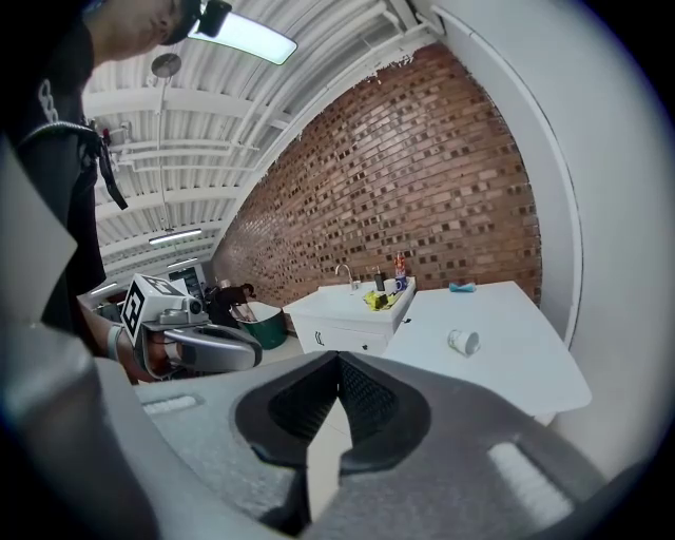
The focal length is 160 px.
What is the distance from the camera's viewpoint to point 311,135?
127.6cm

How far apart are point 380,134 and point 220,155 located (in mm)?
1781

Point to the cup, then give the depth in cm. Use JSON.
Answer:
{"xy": [463, 341], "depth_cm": 38.1}

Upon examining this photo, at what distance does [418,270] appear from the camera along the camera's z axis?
106.6 centimetres

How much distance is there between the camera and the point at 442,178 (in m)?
0.804

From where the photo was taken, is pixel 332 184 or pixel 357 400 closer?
pixel 357 400

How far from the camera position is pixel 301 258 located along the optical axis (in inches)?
71.83

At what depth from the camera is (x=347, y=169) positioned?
1.172m

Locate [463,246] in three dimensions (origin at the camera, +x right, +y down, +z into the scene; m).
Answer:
(0.769, -0.166, 0.842)

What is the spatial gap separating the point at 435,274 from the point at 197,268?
6278 mm

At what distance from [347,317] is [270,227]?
5.820 feet

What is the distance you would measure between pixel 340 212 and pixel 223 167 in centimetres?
172.2

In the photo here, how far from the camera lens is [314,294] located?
158.5 centimetres

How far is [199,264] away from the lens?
436.0cm

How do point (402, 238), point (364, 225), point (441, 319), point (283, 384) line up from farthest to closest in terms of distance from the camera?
1. point (364, 225)
2. point (402, 238)
3. point (441, 319)
4. point (283, 384)

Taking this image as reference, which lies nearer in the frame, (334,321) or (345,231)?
(334,321)

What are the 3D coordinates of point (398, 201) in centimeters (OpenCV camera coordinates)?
(40.6, -49.2, 102.0)

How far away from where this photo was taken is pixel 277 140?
1.408 m
